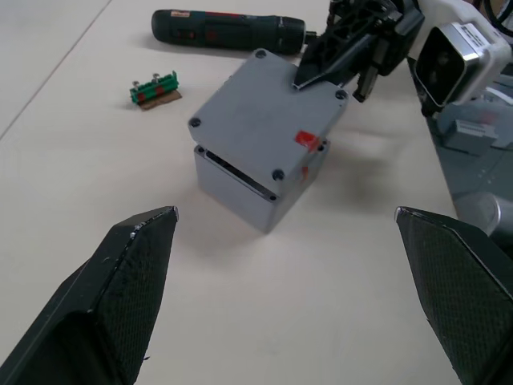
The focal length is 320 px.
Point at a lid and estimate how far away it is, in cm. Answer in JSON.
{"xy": [268, 120], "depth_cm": 19.1}
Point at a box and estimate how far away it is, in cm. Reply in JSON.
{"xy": [249, 188], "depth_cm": 19.8}
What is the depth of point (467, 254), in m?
0.07
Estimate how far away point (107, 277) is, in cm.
6.0
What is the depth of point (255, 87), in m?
0.20
